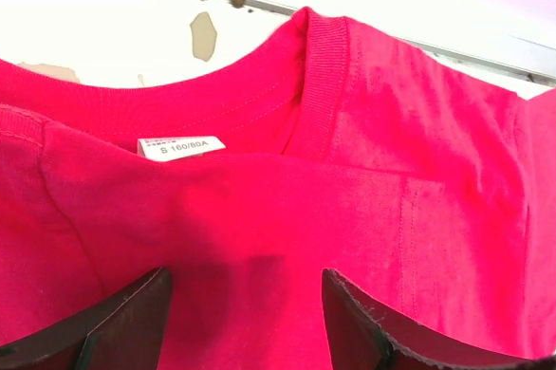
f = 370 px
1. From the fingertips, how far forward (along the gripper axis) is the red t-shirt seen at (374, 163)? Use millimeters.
Roughly 60 mm
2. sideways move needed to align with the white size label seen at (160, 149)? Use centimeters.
3 cm left
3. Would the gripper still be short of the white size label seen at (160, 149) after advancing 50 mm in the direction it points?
No
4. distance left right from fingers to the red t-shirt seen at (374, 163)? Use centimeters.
6 cm right
